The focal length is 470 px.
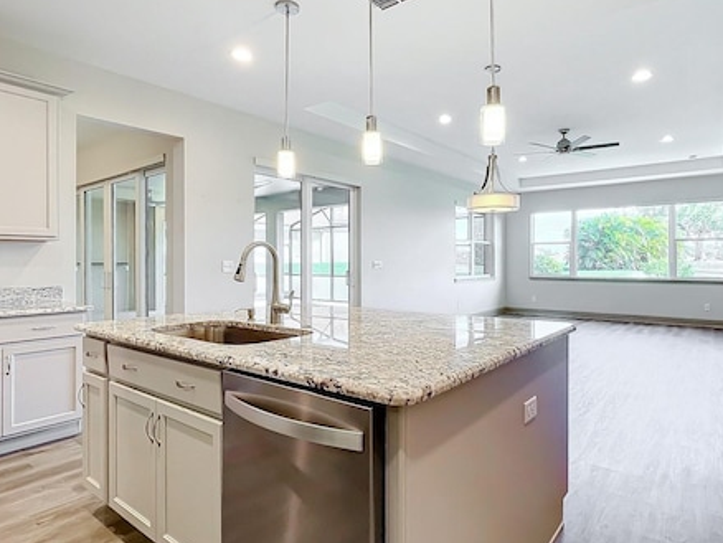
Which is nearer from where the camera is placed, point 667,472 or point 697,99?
point 667,472

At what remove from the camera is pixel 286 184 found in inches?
214

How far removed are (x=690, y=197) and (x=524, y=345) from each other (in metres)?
8.14

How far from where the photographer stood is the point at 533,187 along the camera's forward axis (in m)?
8.91

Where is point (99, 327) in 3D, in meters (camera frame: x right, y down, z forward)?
(-1.14, 0.24, 2.18)

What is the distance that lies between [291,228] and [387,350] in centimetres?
417

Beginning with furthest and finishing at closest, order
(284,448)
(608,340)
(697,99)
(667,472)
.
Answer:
1. (608,340)
2. (697,99)
3. (667,472)
4. (284,448)

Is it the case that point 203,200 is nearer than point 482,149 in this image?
Yes

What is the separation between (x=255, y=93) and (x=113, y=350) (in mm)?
2882

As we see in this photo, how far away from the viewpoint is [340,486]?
3.88 ft

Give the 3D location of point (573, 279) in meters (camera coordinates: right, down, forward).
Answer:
(4.16, 0.16, 8.94)

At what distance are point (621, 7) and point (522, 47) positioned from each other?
722 mm

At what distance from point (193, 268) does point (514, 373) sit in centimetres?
344

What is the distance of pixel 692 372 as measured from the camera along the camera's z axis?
15.3 ft

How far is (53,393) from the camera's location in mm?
3206

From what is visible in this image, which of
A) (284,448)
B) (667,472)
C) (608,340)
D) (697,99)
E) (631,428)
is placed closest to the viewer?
(284,448)

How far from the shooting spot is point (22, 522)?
229cm

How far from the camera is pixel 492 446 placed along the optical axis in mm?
1475

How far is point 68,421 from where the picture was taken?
3.29 m

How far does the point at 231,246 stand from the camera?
15.3 ft

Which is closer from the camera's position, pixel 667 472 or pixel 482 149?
pixel 667 472

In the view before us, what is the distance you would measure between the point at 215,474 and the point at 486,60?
128 inches

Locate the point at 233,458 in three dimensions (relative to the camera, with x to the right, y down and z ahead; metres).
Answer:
(-0.38, 0.56, 1.47)
